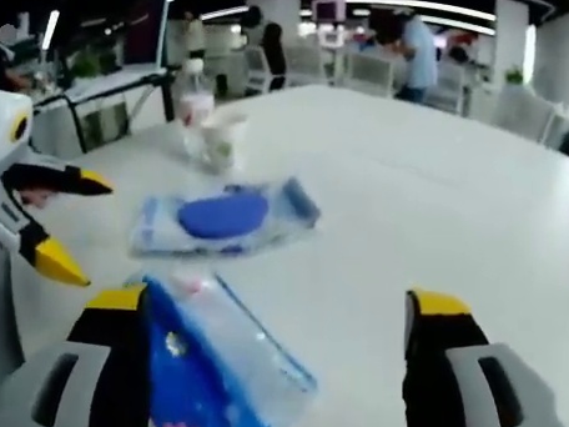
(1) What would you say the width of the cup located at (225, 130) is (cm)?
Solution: Probably around 6.1cm.
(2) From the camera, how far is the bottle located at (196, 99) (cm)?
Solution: I'd say 41.8cm.
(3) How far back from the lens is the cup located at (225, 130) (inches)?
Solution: It's about 14.8in away.
